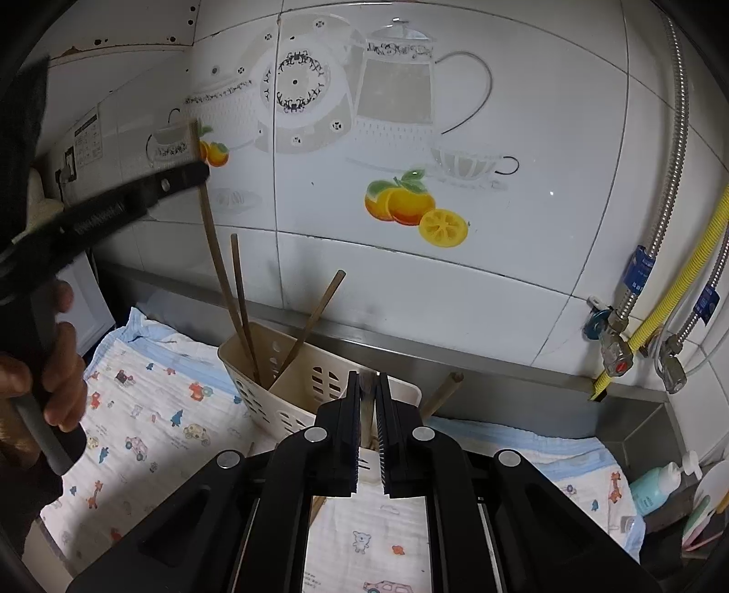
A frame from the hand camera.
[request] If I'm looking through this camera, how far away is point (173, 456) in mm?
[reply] ~275 millimetres
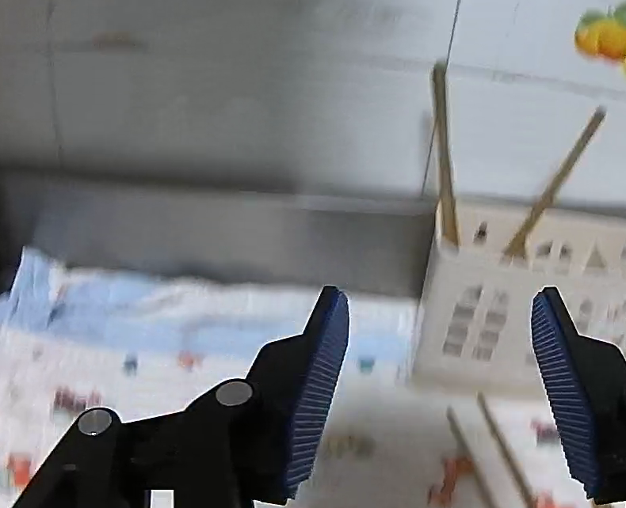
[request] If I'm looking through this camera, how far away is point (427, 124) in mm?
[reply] ~369 millimetres
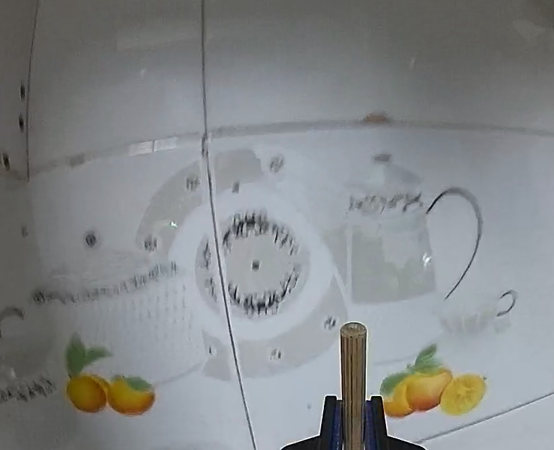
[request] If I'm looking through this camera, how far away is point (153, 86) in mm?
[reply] ~257 millimetres
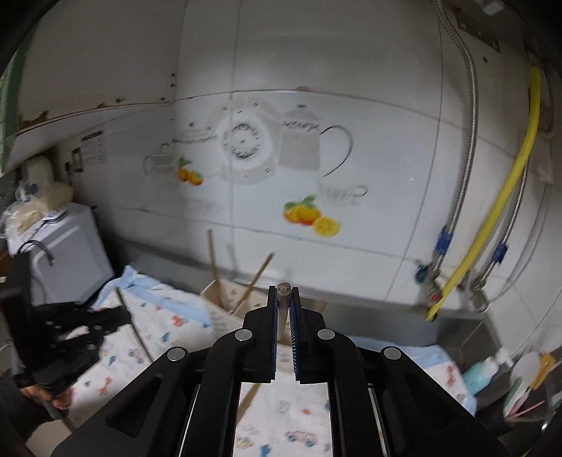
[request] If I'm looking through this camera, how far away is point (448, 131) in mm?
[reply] ~226 millimetres
